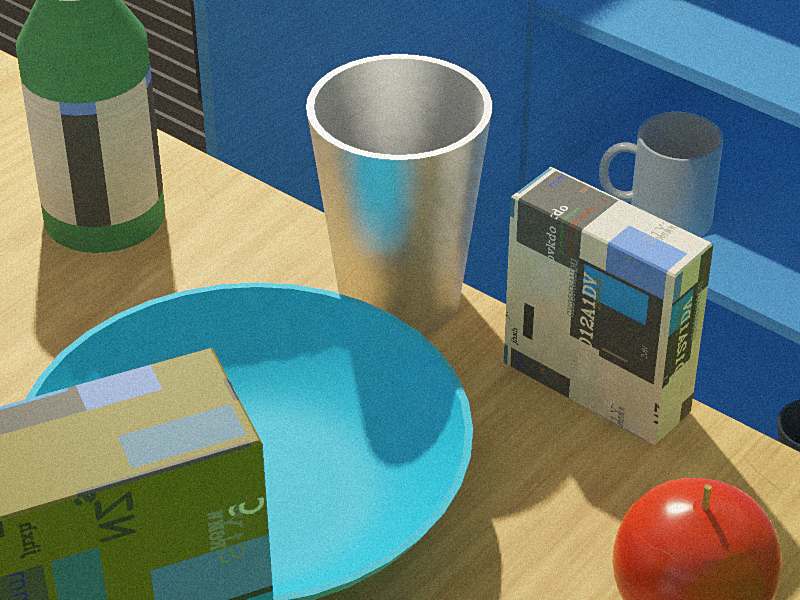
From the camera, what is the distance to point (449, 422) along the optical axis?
0.719 m

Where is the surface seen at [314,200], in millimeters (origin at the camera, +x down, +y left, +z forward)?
(-92, 79, 1722)

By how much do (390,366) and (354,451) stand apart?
38 mm

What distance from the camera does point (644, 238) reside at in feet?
2.325

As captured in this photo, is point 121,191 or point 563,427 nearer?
point 563,427

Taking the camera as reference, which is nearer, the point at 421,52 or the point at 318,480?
the point at 318,480

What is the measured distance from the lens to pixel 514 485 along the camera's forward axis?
2.404 feet

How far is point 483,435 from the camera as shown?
0.754 metres

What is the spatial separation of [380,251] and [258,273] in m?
0.090

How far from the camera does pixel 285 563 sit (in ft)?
2.286

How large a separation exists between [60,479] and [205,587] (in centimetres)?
5.9

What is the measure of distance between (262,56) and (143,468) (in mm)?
1123

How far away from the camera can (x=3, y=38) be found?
107.73 inches

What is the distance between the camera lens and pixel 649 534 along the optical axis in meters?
0.647

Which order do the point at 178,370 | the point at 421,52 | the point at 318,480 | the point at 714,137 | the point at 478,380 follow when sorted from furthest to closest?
the point at 714,137 > the point at 421,52 > the point at 478,380 > the point at 318,480 > the point at 178,370

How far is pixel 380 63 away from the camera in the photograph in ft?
2.559

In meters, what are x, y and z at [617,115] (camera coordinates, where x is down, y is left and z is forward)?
(-0.208, -0.245, 2.096)
